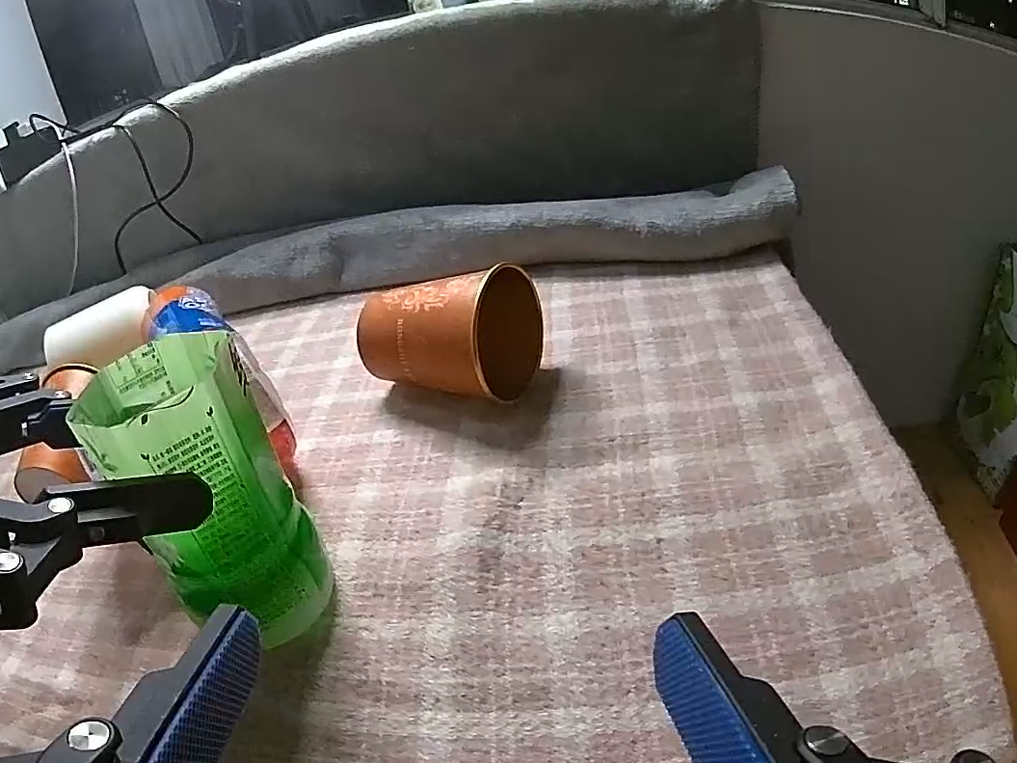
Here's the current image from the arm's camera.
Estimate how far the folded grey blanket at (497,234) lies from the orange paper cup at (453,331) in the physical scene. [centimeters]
roughly 16.2cm
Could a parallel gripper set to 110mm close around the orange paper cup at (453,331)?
yep
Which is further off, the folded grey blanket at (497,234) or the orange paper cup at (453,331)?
I'd go with the folded grey blanket.
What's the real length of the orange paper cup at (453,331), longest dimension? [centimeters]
Estimated 10.3cm.
